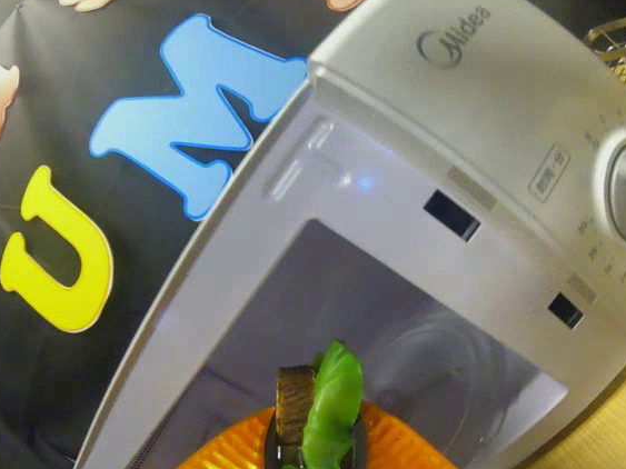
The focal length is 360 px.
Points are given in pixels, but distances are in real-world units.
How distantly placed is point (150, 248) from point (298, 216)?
20.75 inches

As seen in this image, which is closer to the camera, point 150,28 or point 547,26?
point 547,26

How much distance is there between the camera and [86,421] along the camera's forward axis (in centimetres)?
59.2

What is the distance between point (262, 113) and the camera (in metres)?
0.54

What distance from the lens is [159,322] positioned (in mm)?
116

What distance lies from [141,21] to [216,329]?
0.74m

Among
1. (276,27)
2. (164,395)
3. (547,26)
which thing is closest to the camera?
(547,26)

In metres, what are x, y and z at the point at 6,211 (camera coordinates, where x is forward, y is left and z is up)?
(0.579, 0.659, 0.075)

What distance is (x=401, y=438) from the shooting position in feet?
0.31

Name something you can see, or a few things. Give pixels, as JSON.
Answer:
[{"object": "food", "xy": [328, 416]}, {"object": "open microwave", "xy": [482, 180]}]

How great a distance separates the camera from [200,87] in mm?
543

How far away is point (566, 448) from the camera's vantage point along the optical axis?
0.14 m

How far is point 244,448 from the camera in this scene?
0.302ft

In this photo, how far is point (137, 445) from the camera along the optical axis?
0.417ft

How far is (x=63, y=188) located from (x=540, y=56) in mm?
722

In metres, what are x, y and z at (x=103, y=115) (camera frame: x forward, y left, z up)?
(0.554, 0.378, 0.258)

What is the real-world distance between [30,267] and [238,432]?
729 millimetres

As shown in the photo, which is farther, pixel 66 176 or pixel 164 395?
pixel 66 176
